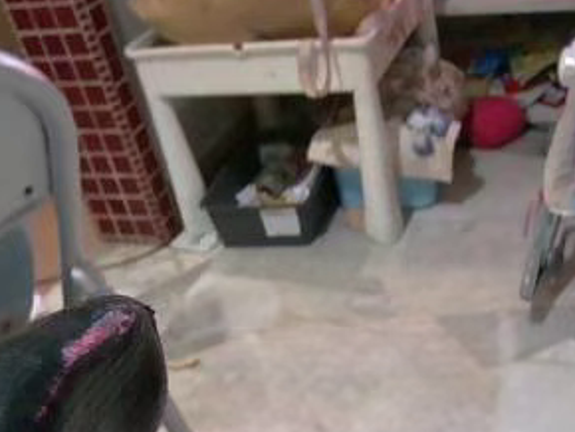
1. Compute the depth of the point at x=540, y=419 in camera coordinates.
A: 0.2 m B: 1.1 m C: 0.3 m D: 0.6 m
B
2. Compute the depth of the point at x=114, y=113 in camera coordinates.
A: 2.9 m B: 5.5 m C: 1.5 m
C
3. Compute the depth of the point at x=141, y=159 in camera coordinates.
A: 1.6 m B: 2.7 m C: 4.8 m
A
